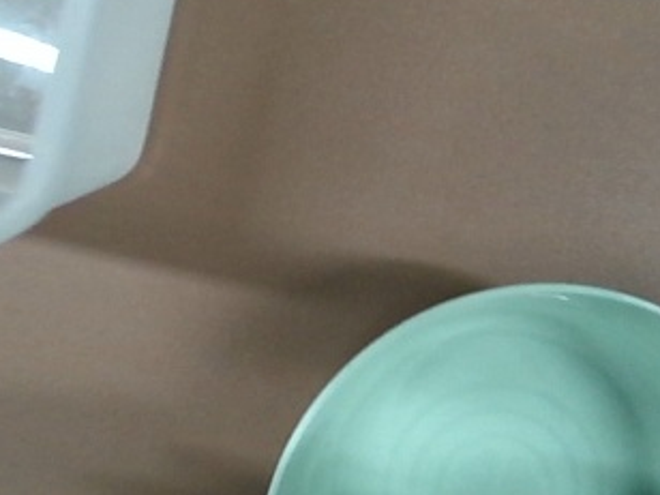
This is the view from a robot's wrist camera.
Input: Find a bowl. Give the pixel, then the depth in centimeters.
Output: (541,478), 22.0 centimeters
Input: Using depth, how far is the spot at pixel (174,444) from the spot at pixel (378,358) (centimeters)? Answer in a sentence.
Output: They're about 6.0 centimeters apart.
